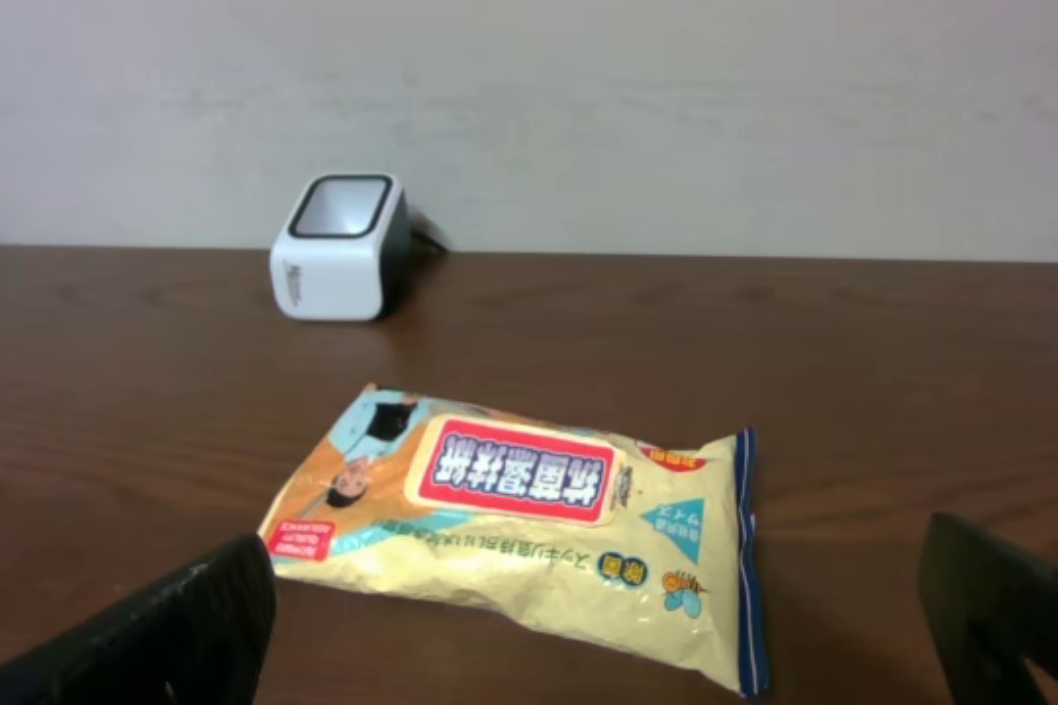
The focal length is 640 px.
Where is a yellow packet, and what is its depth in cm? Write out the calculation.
Location: (457, 502)
Opposite edges: (312, 450), (750, 562)
Size in the image = √((750 − 312)² + (562 − 450)²) = 452 px
Physical size ≈ 20.1 cm
Distance = focal length × physical size / size in the image = 640 × 20.1 / 452 = 28.5 cm
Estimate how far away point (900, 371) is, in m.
0.420
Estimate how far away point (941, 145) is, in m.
0.522
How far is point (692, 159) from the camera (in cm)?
54.8
